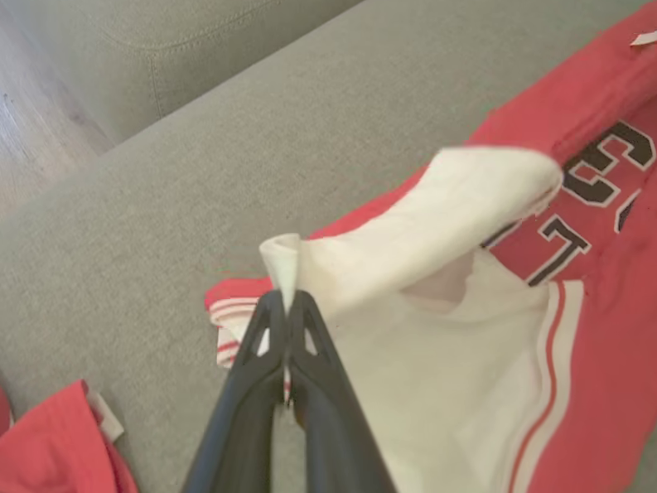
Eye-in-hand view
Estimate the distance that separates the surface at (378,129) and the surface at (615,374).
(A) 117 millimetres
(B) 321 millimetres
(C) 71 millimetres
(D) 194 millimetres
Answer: D
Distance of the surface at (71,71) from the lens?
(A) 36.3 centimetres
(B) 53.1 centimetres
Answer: B
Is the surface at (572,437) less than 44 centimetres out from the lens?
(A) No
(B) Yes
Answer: B
